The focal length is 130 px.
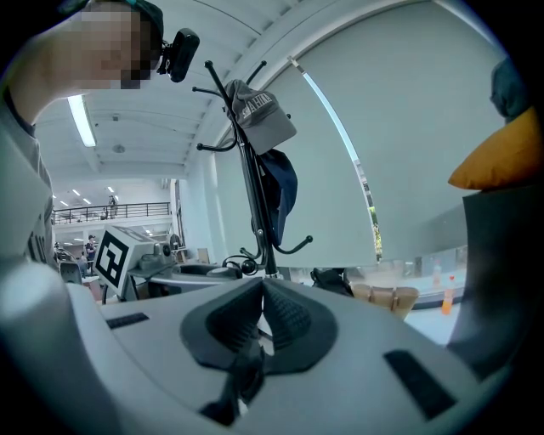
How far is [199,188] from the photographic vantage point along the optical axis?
1981 millimetres

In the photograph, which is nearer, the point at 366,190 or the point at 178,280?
the point at 178,280

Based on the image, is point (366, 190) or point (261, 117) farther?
point (366, 190)

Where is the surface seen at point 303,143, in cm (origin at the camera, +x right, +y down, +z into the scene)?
(26.8, -54.2, 84.4)

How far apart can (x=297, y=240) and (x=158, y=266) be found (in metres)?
0.91

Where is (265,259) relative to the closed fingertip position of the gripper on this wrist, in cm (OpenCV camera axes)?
(0.3, 4.6, 18.4)

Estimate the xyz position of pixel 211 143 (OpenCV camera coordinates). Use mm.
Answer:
(-928, -1231, 1863)

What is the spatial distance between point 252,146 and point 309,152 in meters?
0.66

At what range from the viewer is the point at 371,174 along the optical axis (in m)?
0.57

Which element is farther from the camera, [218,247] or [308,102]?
[218,247]

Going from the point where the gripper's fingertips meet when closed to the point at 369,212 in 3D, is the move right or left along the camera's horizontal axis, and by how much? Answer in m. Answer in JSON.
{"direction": "right", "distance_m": 0.571}

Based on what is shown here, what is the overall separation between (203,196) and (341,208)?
1.85 metres

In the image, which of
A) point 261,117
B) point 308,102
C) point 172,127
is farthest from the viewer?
point 172,127

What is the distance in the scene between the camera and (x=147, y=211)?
8.542ft

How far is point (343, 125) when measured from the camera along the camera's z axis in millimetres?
628

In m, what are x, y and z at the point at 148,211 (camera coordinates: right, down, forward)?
(-3.061, -0.134, 2.608)

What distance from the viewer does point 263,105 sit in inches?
9.15

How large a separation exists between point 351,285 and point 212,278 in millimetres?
867

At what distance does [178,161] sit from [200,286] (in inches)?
129.74

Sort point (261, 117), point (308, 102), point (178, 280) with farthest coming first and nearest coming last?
point (308, 102) → point (261, 117) → point (178, 280)

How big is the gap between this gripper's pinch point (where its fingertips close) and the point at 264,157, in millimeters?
287

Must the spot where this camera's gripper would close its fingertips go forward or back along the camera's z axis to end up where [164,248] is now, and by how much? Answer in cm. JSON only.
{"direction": "forward", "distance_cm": 5.1}

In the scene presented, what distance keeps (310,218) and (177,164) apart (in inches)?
122.81

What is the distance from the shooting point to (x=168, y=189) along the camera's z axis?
2876mm

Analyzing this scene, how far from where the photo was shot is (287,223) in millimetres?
1003

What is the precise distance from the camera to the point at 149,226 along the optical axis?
8.464ft

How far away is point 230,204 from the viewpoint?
167.1cm
